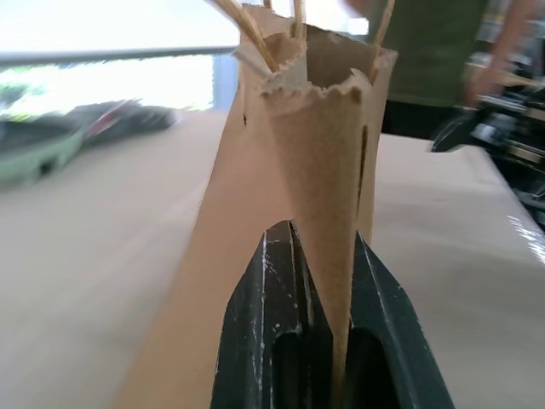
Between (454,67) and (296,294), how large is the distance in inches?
42.36

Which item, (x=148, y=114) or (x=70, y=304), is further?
(x=148, y=114)

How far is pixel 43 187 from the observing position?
432mm

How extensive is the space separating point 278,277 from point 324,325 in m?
0.012

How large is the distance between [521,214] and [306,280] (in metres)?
0.461

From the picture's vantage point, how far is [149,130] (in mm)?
647

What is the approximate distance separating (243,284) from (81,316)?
9.16 inches

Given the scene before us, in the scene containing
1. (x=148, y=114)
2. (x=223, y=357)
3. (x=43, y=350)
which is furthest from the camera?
(x=148, y=114)

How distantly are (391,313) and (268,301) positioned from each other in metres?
0.022

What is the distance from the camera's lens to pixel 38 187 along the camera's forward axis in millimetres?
431

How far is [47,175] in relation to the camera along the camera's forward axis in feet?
1.511

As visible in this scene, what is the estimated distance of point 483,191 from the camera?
0.470m

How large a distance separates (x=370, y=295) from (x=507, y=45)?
44.99 inches

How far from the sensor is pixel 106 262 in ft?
0.990

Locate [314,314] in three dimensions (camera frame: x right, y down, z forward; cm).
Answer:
(0.7, 2.0, 6.1)

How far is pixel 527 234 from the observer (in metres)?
0.377

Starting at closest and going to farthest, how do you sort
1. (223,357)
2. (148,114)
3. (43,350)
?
1. (223,357)
2. (43,350)
3. (148,114)

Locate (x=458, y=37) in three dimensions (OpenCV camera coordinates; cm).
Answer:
(50.3, -45.7, 91.7)

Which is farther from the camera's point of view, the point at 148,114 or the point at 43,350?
the point at 148,114

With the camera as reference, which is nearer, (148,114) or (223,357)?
(223,357)

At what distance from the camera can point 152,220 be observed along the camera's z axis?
371 mm

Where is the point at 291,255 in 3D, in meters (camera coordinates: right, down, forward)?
(0.003, 0.011, 0.071)

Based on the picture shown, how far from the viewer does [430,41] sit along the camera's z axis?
0.928 m
